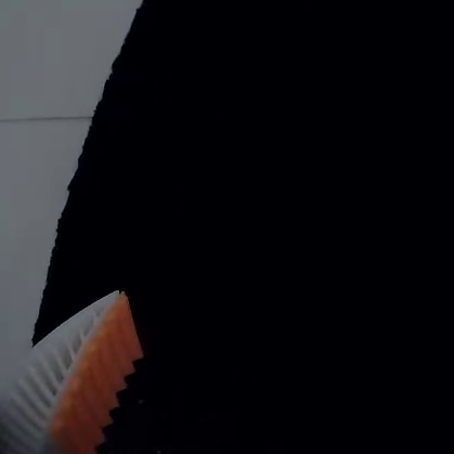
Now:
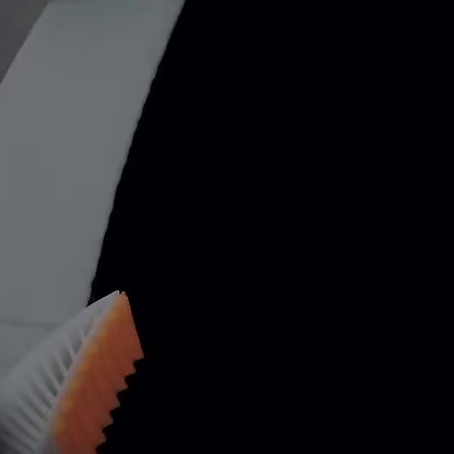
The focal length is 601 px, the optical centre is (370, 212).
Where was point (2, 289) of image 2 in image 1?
[2, 90]
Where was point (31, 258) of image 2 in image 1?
[43, 50]
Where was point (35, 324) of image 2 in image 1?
[33, 124]
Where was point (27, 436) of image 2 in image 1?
on the gripper
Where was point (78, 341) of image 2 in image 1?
on the gripper
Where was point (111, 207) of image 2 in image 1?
out of view
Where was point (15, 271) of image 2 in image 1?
[21, 67]
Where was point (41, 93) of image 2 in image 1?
out of view
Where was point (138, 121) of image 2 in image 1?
out of view
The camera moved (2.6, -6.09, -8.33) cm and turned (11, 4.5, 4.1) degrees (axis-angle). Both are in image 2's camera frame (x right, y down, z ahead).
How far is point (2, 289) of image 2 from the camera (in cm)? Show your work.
Same point in image 1: (2, 90)
Lens distortion: too large to triangulate
Estimated depth ~ 36.0 cm
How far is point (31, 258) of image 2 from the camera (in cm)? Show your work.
Same point in image 1: (43, 50)
Lens distortion: too large to triangulate
Estimated depth ~ 37.8 cm
